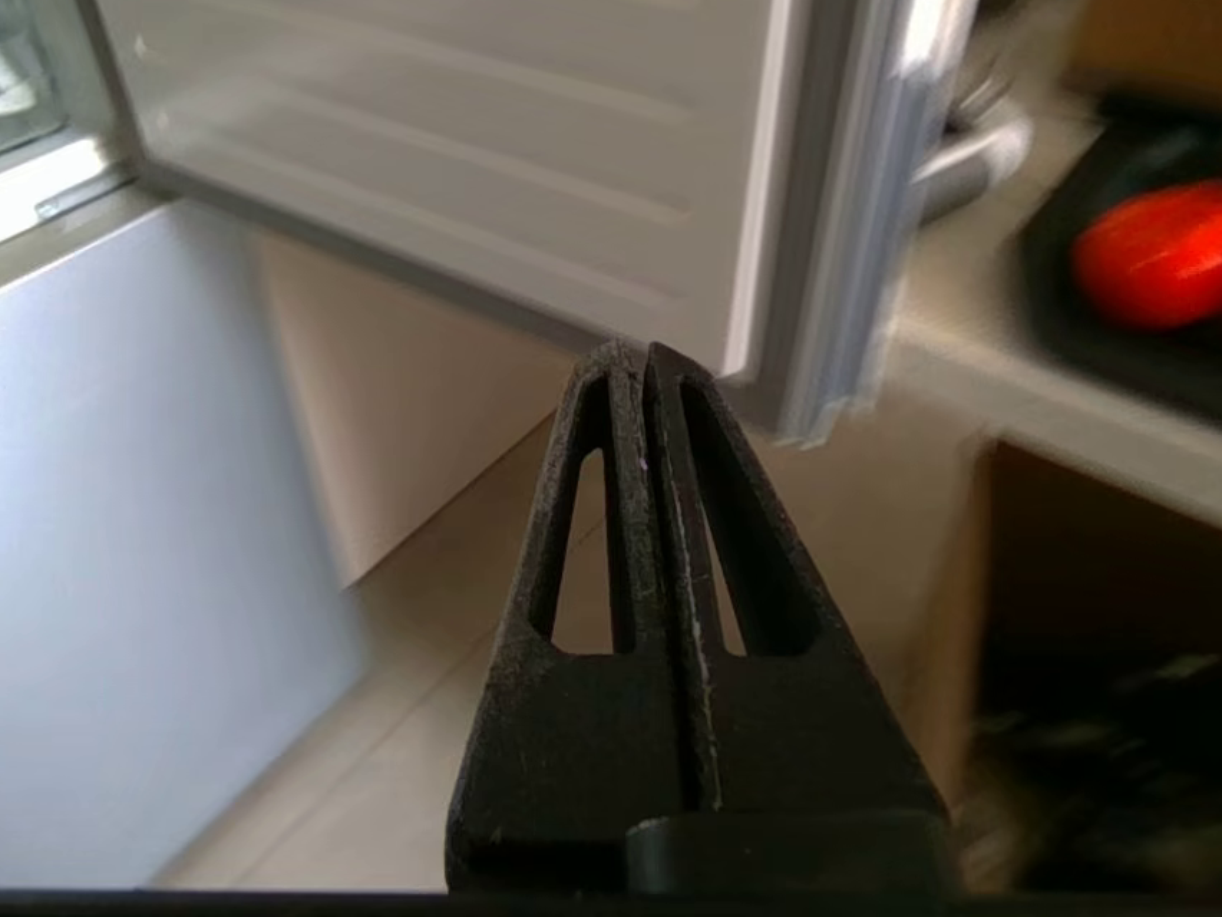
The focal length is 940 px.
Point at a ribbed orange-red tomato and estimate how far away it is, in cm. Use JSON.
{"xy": [1159, 254], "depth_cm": 48.5}
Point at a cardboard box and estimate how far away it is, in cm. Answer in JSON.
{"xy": [1089, 581], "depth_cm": 115.9}
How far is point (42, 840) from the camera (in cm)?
96.5
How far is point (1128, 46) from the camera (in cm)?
70.1
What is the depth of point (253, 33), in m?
0.586
